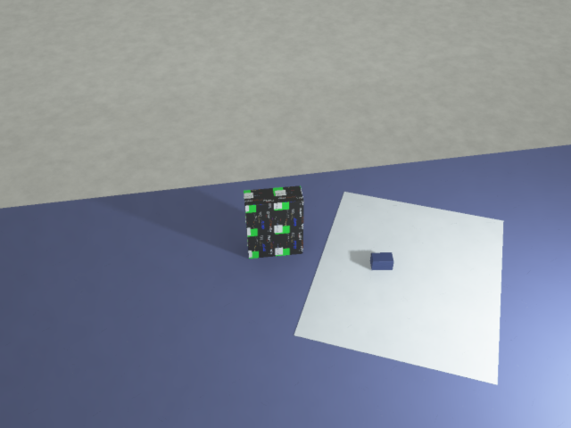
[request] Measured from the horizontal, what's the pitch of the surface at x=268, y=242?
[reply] 90 deg
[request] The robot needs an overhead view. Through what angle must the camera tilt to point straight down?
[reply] 48 deg
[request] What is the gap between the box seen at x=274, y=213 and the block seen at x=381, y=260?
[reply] 0.13 m
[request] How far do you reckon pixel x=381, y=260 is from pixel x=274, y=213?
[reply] 0.22 m
